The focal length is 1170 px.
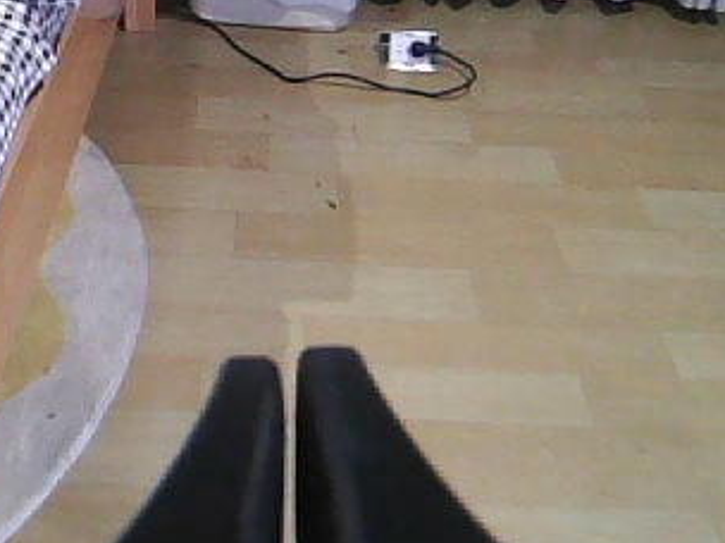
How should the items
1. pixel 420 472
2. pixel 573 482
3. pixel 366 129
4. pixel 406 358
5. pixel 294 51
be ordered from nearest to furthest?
pixel 420 472 < pixel 573 482 < pixel 406 358 < pixel 366 129 < pixel 294 51

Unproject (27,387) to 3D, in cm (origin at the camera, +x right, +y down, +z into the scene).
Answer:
(-40.8, 14.1, 144.4)

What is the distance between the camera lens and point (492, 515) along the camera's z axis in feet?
4.534

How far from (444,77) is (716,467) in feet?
3.333

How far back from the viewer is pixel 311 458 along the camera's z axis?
104mm

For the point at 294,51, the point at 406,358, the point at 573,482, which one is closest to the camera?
the point at 573,482

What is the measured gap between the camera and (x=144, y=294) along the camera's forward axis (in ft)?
5.306

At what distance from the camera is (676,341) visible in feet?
5.463

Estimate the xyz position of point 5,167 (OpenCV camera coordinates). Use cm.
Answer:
(-34.2, -9.8, 111.2)

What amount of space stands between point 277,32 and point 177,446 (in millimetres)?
1183

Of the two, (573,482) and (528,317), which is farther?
(528,317)

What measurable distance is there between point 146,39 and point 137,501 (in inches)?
47.27

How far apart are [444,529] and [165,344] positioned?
1.489m

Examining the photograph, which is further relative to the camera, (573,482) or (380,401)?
(573,482)

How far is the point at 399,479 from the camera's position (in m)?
0.094

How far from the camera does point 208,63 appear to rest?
221.9 cm

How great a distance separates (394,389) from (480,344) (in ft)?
0.514

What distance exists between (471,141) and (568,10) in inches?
26.30

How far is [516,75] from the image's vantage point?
2292mm

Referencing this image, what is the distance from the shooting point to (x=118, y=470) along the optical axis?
136.6cm

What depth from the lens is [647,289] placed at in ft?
5.773

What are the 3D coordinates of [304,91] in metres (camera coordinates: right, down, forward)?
(-0.107, -0.332, 2.160)
